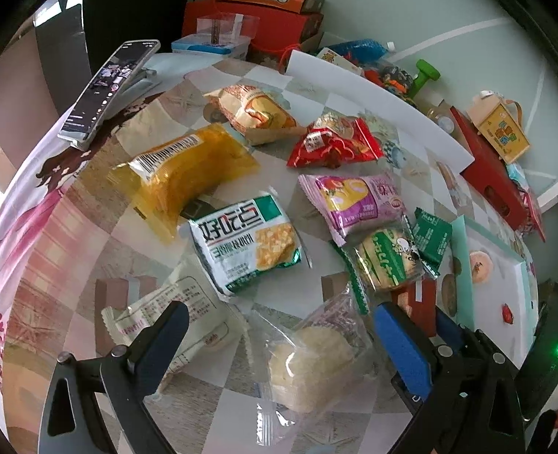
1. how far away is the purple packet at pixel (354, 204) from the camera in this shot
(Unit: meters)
Depth: 0.166 m.
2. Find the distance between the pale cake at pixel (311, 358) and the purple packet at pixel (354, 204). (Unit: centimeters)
Somewhere around 11.5 cm.
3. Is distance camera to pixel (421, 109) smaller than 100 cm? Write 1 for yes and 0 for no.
1
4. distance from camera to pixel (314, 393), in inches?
It's roughly 3.7 in from the lens.
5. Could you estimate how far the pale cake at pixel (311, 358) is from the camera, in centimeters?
It's 10.5 cm away.
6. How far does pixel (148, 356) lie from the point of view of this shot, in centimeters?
6.2 cm.
